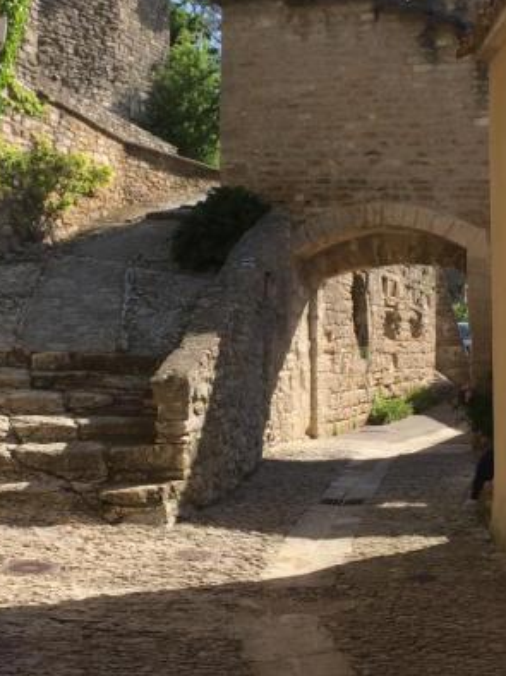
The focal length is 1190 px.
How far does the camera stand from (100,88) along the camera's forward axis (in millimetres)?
27074

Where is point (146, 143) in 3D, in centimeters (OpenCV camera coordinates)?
(-193, -353, 2138)

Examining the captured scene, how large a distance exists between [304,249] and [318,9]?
3376mm

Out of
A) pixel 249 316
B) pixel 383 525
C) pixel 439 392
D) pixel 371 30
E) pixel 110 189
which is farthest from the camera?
pixel 439 392

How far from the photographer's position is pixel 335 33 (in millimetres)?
16263

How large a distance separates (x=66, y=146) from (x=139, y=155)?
235cm

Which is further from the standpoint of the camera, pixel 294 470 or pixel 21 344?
pixel 294 470

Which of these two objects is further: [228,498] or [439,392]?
[439,392]

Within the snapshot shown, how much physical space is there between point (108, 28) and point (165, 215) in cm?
1183

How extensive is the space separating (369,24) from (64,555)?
10165 mm

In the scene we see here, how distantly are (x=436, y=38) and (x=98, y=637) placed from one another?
38.3ft

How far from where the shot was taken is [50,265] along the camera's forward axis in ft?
47.8

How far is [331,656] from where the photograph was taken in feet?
20.1

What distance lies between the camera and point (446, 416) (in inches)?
884

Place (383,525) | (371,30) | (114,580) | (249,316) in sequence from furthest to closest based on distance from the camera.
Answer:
(371,30) > (249,316) > (383,525) > (114,580)

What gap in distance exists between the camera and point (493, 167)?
9.04 m

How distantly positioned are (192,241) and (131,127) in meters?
7.90

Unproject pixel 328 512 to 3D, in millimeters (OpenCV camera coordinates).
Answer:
(677, 1556, 10884)

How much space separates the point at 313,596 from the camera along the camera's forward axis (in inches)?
294

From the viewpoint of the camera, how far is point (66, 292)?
43.7ft

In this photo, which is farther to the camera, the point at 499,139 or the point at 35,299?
the point at 35,299

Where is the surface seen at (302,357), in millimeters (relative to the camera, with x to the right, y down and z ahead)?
(706, 273, 17028)

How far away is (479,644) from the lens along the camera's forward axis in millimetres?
6246
